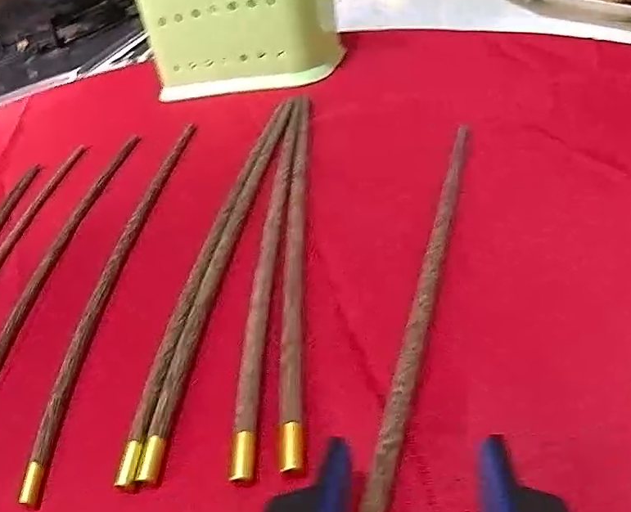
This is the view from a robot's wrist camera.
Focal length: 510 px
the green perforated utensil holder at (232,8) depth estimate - 323mm
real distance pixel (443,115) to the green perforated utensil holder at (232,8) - 168mm
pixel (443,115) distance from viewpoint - 282mm
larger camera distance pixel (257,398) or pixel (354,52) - pixel (354,52)
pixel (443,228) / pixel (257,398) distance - 103mm
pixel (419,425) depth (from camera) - 144mm
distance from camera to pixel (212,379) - 172mm
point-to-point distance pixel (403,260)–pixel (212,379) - 86mm
